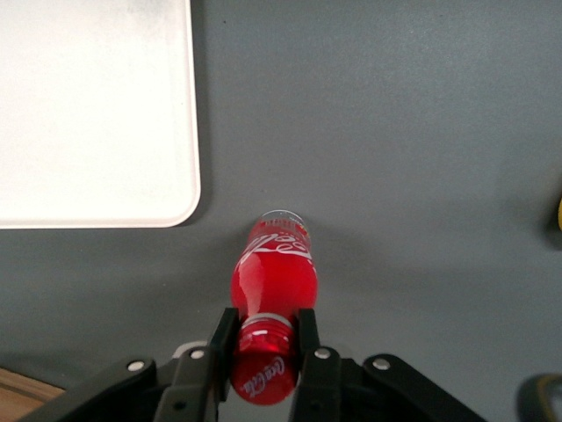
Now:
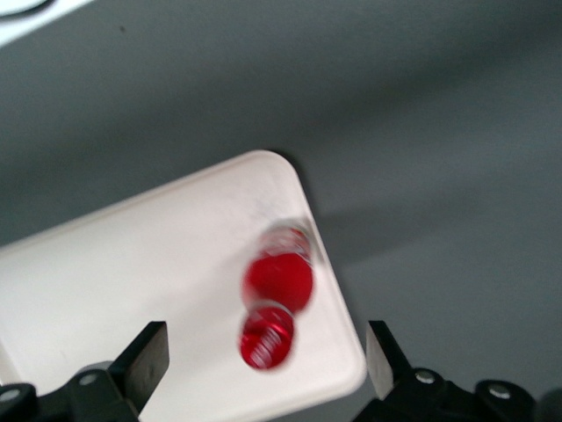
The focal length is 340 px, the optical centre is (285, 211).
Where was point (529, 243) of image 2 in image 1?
[429, 122]
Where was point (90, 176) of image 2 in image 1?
out of view
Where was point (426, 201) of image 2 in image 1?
[332, 26]
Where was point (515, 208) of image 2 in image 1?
[427, 74]
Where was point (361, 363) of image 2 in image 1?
[197, 200]
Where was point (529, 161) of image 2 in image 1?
[460, 22]
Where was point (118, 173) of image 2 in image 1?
out of view
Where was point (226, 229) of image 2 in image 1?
out of view
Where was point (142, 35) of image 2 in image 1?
out of view
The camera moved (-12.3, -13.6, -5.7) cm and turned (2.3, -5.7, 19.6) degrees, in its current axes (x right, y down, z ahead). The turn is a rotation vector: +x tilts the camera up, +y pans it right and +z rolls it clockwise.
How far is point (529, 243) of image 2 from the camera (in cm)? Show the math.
Same point in image 1: (429, 122)
Lens distortion: small
Corrected for the turn = (429, 122) rotated by (-2.3, 5.7, -19.6) degrees = (430, 83)
Shift in y = 83 - 243 = -160 px
Pixels from centre = 83 - 211 = -128 px
Depth = (focal length * move down - pixels from centre * move ahead) / shift = (340 * (-13.6) - (-128) * (-5.7)) / (-160) = (-4624 - 729.6) / (-160) = -5353.6 / (-160) = 33.5 cm
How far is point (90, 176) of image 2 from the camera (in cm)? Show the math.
Same point in image 1: out of view, so can't triangulate
Estimated depth ~ 33.2 cm
